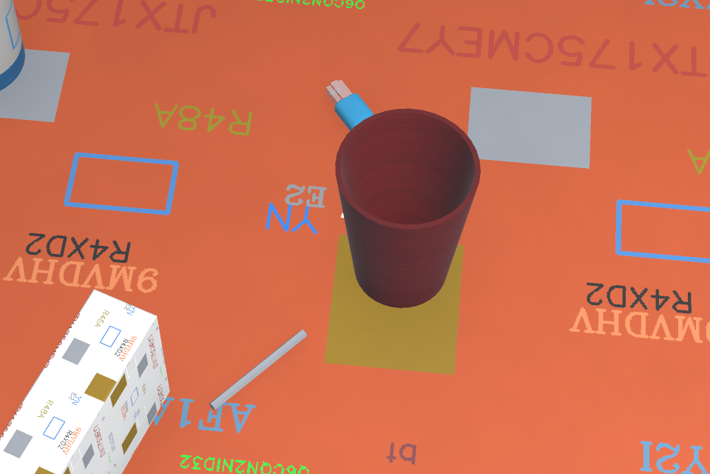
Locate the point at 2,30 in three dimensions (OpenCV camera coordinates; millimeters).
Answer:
(-217, -127, 1065)

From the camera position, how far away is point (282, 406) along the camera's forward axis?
38.89 inches

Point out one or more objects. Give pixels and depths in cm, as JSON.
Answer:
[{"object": "plug", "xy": [347, 104], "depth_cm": 108.6}, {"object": "cup", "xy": [405, 189], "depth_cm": 101.8}]

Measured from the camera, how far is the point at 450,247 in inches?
38.31

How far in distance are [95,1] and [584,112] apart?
330 millimetres

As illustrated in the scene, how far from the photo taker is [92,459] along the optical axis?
906 millimetres

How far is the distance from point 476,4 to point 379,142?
8.02 inches

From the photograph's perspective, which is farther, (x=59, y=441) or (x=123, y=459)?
(x=123, y=459)

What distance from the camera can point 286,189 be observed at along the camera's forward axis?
106.6cm

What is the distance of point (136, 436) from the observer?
963mm

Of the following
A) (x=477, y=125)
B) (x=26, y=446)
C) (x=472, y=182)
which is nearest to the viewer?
(x=26, y=446)

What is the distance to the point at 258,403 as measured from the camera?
0.989m

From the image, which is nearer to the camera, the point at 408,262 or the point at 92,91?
the point at 408,262

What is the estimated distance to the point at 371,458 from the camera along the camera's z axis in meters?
0.972

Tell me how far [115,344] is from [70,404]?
0.040 meters

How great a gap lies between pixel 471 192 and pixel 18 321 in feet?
0.925

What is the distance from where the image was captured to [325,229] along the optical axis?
1.051 metres

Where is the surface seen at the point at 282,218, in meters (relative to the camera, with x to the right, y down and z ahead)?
(-0.044, -0.011, 1.055)
